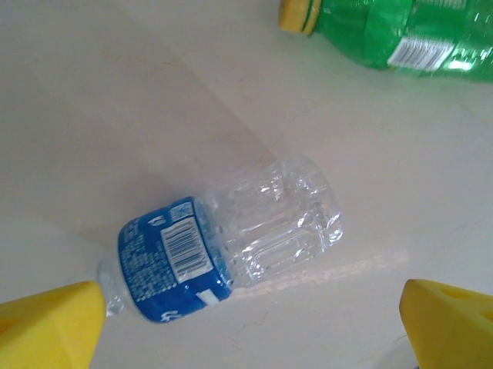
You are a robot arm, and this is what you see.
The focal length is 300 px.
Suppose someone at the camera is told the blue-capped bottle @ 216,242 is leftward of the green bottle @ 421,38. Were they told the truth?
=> yes
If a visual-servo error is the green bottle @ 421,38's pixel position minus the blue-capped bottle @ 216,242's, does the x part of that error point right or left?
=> right
